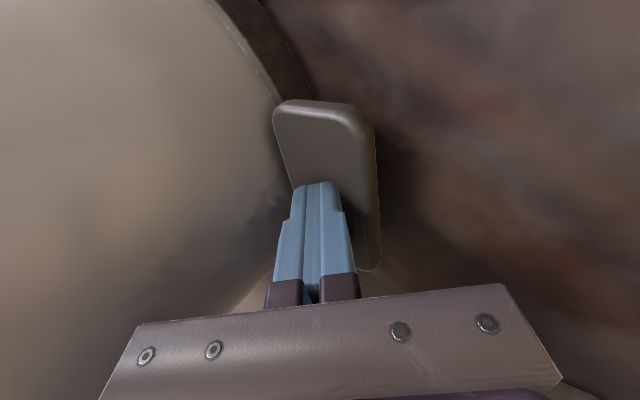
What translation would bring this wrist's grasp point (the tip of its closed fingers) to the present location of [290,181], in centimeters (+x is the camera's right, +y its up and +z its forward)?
(-1.7, 1.7, 0.9)

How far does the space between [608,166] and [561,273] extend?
0.056m

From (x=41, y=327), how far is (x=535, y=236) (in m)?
0.186

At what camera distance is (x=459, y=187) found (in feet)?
0.409

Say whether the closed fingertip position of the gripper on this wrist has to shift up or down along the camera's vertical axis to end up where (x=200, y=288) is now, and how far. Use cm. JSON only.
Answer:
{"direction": "down", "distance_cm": 3.5}

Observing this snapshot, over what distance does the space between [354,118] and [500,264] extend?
111mm

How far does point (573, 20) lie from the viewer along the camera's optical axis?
0.072 metres

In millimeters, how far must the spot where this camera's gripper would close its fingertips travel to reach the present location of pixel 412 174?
52

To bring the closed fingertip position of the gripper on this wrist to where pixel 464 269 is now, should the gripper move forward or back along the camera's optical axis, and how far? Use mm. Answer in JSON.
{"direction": "forward", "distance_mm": 23}

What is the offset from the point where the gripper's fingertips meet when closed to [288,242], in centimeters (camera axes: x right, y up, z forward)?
(-1.2, -0.8, -3.8)

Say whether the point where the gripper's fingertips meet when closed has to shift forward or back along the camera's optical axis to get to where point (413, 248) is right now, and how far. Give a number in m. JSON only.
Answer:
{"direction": "forward", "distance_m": 0.041}

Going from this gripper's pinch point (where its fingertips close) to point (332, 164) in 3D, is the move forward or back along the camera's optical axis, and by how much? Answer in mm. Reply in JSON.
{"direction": "back", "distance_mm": 21}

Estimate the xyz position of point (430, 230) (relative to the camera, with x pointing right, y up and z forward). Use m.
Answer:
(0.064, -0.018, 0.153)

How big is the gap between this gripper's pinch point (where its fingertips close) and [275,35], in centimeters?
9.2

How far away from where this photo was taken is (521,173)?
4.08 inches

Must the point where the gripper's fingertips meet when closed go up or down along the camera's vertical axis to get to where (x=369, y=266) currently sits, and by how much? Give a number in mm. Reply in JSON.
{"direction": "down", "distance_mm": 29}

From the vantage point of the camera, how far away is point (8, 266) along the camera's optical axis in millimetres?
76

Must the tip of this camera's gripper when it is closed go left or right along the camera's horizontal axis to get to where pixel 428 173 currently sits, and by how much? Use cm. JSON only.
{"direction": "right", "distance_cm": 5.3}

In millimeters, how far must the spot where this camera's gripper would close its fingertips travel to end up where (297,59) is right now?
84

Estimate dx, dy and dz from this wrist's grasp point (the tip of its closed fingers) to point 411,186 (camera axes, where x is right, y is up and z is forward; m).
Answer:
(0.049, 0.014, 0.012)
